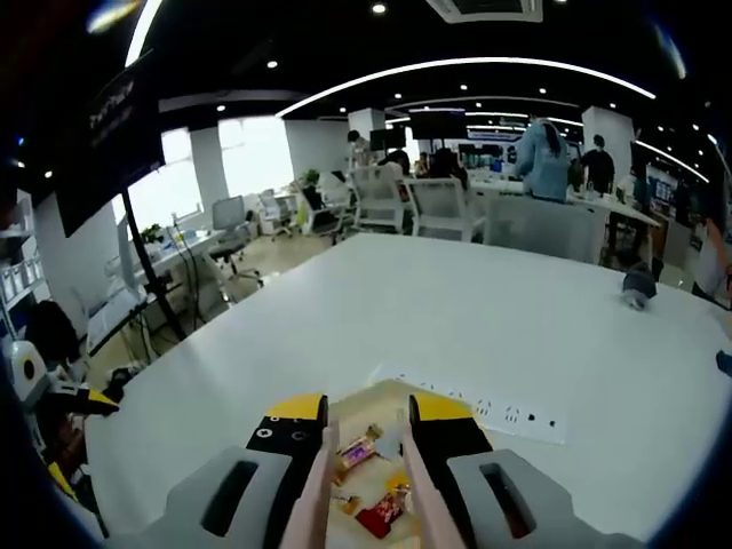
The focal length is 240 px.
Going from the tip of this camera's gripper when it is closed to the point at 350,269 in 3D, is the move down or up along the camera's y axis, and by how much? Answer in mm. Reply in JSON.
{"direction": "up", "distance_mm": 94}

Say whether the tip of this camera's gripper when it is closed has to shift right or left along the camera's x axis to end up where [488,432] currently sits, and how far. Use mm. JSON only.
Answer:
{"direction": "right", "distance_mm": 132}

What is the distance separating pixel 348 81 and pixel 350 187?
2077mm

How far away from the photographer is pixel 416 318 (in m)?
0.45

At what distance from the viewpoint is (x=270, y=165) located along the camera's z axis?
454.9 centimetres

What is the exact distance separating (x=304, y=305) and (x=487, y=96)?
5742mm

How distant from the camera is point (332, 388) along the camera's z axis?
1.077 ft

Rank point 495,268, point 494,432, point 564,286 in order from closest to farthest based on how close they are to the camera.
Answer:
point 494,432
point 564,286
point 495,268

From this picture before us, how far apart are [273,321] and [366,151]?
157.94 inches

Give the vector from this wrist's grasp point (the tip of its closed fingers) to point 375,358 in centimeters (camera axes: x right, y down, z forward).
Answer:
(-0.3, 6.6, 24.7)

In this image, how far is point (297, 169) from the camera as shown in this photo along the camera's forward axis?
5.07m

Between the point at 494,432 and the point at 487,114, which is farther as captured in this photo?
the point at 487,114

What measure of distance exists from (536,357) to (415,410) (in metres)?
0.34

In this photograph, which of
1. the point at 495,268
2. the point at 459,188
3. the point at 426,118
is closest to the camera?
the point at 495,268

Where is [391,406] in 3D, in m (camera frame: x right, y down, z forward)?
(0.027, 0.158, 0.280)

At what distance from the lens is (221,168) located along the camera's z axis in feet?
12.18

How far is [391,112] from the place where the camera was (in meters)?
5.46

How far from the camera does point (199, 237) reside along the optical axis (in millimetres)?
1793

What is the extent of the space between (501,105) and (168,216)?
7694mm

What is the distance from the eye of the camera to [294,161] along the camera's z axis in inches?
194.88

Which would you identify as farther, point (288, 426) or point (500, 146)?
point (500, 146)

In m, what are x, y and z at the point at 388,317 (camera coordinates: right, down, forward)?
(0.035, 0.067, 0.468)

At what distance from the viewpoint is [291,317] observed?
508 mm

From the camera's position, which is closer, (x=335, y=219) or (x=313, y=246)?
(x=335, y=219)

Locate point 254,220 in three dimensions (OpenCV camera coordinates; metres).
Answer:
(-2.282, -1.241, 4.276)

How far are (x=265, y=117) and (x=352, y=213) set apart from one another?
3855mm

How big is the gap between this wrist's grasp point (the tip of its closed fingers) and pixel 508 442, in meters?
0.22
